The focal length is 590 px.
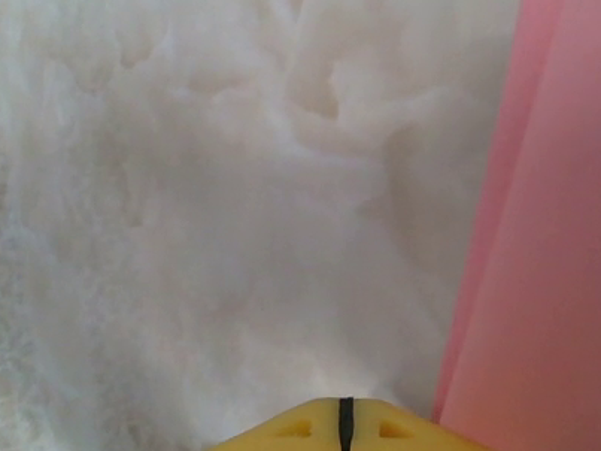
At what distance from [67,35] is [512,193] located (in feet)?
0.557

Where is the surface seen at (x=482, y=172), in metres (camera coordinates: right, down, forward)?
(0.026, -0.008, 0.082)

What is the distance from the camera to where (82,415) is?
0.790ft

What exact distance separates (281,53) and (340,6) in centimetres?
1.8

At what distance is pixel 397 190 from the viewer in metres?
0.095

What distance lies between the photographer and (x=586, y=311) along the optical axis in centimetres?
6.1

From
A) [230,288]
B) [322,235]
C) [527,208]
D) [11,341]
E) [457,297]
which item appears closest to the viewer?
[527,208]

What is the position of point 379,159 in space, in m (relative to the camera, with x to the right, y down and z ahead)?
(0.013, -0.011, 0.097)

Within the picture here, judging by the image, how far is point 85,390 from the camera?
0.763 feet

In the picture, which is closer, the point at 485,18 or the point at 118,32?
the point at 485,18

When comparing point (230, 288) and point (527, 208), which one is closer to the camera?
point (527, 208)

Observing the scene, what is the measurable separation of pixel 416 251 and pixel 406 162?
0.015m

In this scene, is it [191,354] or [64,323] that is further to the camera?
[64,323]

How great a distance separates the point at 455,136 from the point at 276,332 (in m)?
0.063

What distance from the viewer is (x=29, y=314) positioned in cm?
27.8

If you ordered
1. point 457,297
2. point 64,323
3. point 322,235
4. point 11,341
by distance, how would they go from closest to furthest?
point 457,297
point 322,235
point 64,323
point 11,341

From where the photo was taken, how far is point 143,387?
0.619 ft

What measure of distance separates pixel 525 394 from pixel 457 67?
45mm

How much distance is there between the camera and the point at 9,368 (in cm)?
32.6

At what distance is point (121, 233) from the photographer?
0.600ft

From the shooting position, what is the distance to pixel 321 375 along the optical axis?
0.118 meters

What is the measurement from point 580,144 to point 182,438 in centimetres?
14.7

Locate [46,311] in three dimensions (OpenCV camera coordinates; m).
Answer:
(-0.107, 0.036, 0.257)
